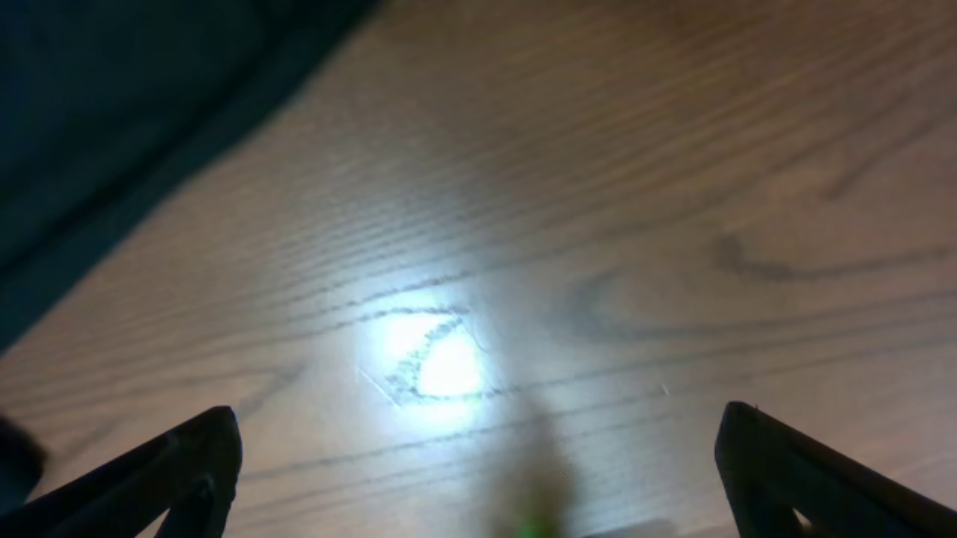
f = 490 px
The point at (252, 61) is 0.0 inches above the work surface.
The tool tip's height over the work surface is 5.4 inches.
